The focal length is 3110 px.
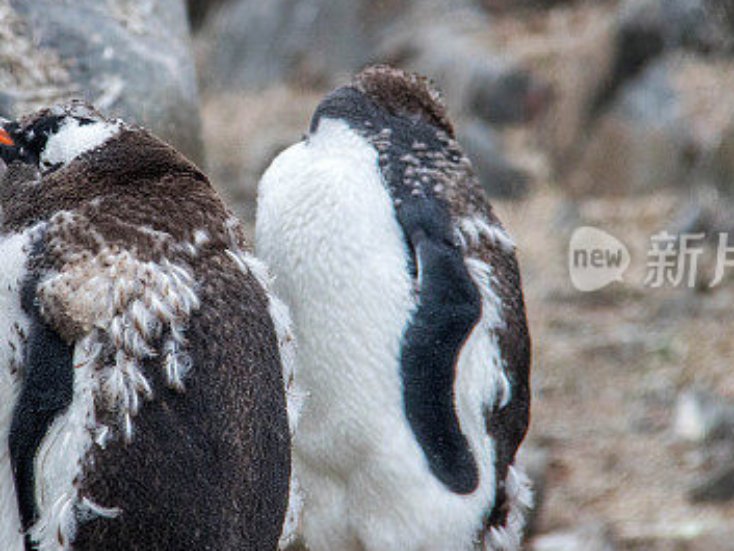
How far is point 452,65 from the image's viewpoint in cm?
2590

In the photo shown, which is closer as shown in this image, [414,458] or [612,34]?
[414,458]

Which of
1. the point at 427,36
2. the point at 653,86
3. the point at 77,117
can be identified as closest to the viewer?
the point at 77,117

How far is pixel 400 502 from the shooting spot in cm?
777

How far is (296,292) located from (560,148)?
1569cm

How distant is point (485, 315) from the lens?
7.86 metres

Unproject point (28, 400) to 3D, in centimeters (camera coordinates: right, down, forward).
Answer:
(-65, 24, 598)

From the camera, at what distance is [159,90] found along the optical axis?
35.9 ft

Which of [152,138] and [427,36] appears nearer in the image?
[152,138]

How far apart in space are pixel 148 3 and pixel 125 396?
5.97 metres

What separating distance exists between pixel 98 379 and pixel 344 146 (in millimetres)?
2298

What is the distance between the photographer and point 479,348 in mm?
7805

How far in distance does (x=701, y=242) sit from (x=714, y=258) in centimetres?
21

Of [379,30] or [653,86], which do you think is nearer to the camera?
[653,86]

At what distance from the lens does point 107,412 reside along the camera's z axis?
5.87 m

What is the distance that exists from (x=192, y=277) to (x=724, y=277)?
13957 millimetres

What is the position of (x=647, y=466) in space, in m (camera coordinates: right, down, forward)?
(1.45, 0.99, 16.22)

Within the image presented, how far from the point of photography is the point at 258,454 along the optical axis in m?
6.10

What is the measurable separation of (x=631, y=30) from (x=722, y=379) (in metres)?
5.71

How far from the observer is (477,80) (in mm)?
25312

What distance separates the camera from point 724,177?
20420 mm

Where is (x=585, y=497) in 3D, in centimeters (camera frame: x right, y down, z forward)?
(110, 112, 1575)

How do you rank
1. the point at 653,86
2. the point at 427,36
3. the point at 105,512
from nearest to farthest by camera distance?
the point at 105,512
the point at 653,86
the point at 427,36
